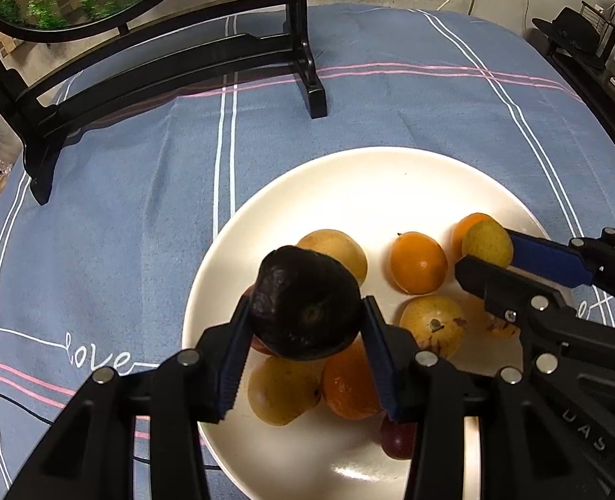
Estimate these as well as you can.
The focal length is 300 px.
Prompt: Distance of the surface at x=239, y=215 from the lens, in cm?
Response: 17.6 centimetres.

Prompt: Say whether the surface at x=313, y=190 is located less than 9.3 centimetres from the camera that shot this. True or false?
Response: False.

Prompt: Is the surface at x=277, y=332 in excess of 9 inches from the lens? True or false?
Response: False.

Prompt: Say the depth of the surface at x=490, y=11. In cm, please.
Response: 63.5 centimetres.

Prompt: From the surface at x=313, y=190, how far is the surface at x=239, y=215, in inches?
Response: 2.1 inches.

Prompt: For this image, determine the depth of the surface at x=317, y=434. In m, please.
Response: 0.150 metres.

